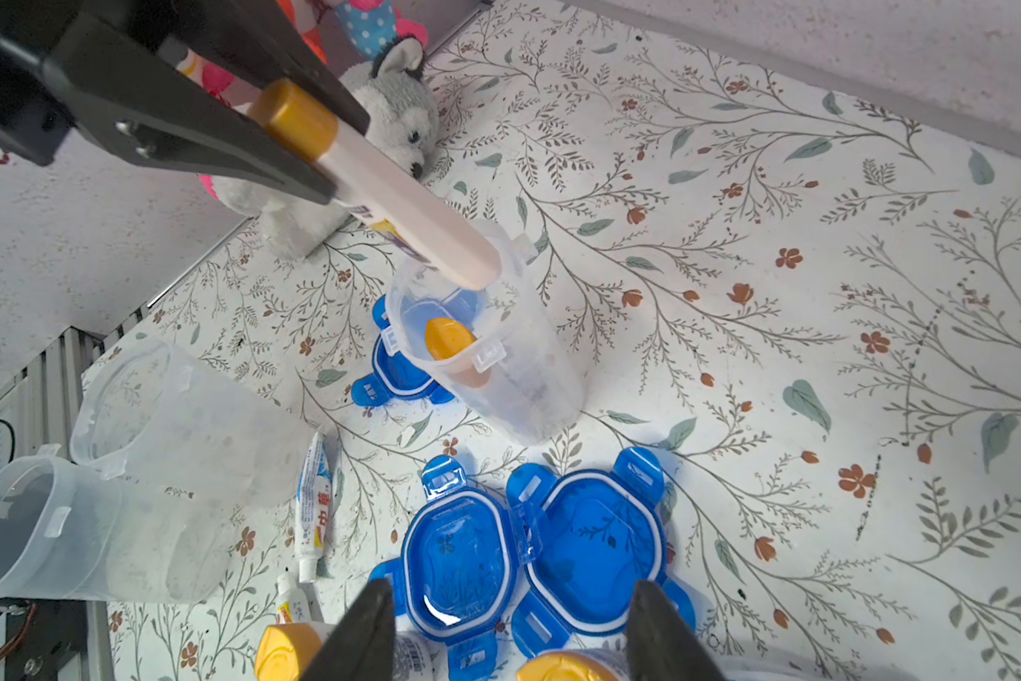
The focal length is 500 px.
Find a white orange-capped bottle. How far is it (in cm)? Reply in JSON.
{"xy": [406, 208], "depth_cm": 18.5}
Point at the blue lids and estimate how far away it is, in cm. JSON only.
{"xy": [585, 548], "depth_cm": 30.6}
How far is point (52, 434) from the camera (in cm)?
56.4
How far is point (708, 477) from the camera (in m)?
0.300
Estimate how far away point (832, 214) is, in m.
0.351
